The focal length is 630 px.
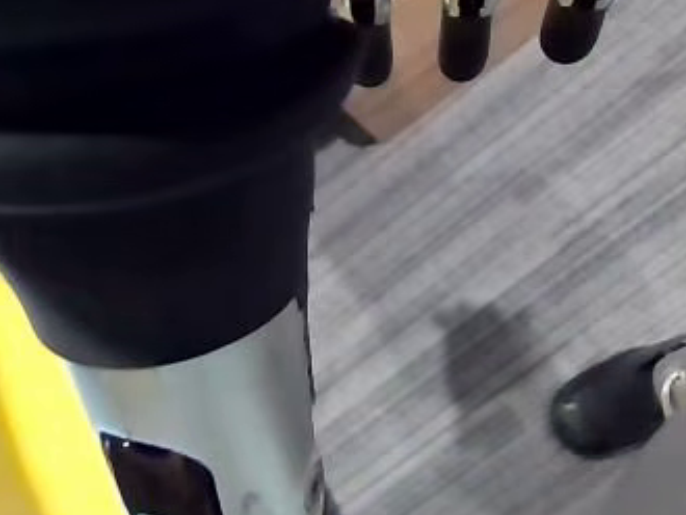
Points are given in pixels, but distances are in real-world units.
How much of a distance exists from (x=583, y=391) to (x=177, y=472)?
49.9 cm

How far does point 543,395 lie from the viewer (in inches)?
23.15

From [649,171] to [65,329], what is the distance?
1.900ft

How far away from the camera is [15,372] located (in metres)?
0.553

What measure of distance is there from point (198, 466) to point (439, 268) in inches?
20.77

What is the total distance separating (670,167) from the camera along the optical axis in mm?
570

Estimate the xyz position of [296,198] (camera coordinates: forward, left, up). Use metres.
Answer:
(0.104, 0.008, 0.010)

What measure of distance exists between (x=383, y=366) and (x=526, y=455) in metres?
0.160

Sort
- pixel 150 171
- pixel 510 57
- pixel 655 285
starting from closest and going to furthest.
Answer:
pixel 150 171, pixel 655 285, pixel 510 57

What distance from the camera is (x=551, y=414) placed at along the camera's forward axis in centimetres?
58.3

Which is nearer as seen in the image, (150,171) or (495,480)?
(150,171)

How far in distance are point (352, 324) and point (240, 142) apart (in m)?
0.600

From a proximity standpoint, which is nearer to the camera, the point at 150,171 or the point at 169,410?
the point at 150,171

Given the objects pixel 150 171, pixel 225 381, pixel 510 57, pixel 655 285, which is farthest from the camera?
pixel 510 57

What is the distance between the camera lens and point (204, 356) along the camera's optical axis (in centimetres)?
11.7

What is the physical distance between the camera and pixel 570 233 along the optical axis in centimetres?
59.7

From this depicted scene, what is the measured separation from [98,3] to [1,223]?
0.041 meters

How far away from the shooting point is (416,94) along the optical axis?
637mm

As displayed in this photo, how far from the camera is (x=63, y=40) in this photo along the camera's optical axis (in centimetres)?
7.4

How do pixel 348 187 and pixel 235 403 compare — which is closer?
pixel 235 403

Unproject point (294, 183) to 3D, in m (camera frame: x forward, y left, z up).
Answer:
(0.100, 0.008, 0.012)

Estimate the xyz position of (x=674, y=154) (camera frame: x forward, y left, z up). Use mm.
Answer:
(569, -305, 96)

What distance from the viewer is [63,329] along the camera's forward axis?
110 millimetres
